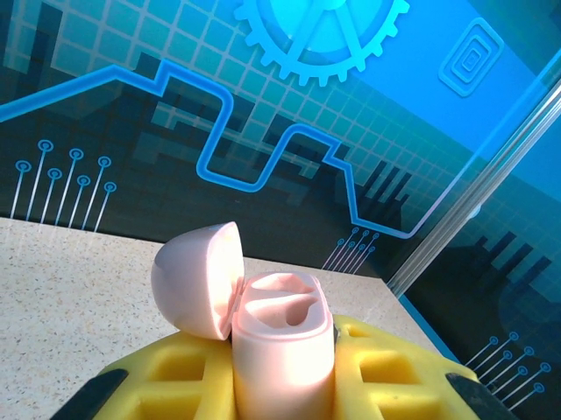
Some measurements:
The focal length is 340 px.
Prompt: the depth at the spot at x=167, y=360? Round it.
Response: 7 cm.

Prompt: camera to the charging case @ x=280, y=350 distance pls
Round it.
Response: 6 cm.

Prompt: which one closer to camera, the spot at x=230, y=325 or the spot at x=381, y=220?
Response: The spot at x=230, y=325.

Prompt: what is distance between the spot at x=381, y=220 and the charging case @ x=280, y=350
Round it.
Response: 79 cm.

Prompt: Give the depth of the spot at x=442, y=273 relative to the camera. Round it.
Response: 89 cm.

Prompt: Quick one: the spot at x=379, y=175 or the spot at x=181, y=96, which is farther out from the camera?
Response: The spot at x=379, y=175.

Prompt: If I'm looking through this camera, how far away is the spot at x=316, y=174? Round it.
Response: 66 cm.

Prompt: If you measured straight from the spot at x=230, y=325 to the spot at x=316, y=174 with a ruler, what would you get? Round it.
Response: 60 cm.

